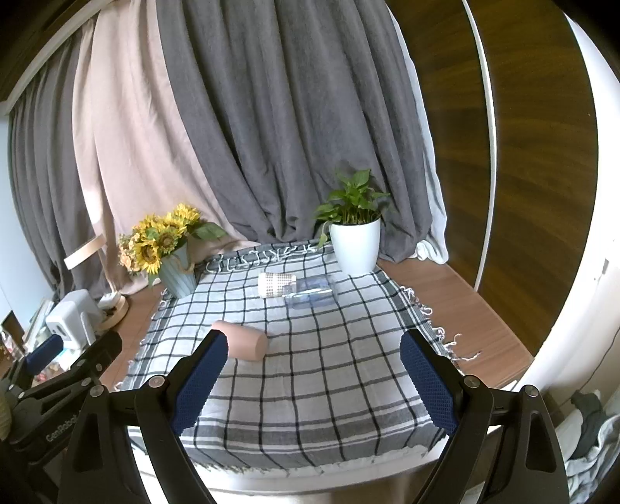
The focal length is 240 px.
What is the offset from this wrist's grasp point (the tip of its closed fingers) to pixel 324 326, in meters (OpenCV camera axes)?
(0.023, 0.092, 0.367)

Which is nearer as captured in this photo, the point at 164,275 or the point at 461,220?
the point at 461,220

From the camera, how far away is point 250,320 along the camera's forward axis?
0.544 m

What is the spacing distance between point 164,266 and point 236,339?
13.96 inches

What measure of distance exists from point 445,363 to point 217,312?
0.599m

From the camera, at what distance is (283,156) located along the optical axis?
1.950 feet

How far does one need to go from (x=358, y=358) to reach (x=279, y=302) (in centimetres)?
26.2

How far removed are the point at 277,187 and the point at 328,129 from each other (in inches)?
9.17

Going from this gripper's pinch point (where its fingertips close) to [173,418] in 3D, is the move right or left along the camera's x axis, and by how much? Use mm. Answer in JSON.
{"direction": "left", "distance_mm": 47}

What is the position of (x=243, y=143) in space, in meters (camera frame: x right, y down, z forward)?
(-0.196, -0.345, 0.588)

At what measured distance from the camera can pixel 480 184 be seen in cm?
41.4

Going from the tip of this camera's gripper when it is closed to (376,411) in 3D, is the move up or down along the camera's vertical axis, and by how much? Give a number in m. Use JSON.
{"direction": "down", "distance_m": 0.187}

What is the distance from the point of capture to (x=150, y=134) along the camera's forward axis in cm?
51.7

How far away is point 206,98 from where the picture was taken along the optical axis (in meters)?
0.485

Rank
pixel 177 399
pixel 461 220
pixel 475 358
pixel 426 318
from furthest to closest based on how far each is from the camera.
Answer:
pixel 461 220, pixel 426 318, pixel 475 358, pixel 177 399

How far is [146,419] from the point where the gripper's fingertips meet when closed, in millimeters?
97

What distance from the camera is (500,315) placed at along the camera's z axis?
16.09 inches

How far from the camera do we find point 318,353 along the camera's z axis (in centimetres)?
43.3

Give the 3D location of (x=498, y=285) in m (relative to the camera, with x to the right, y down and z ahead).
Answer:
(0.415, 0.044, 0.413)

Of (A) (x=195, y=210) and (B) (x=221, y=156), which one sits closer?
(B) (x=221, y=156)

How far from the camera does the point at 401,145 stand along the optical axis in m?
0.519

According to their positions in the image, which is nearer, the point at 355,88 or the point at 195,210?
the point at 355,88

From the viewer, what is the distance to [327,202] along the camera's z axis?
71.5cm

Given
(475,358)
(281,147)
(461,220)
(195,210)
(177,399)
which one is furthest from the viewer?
(195,210)

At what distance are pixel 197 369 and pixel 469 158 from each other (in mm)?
605

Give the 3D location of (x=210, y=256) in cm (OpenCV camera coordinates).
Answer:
(-35.8, -3.3, 77.9)

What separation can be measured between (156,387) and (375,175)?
65.9cm
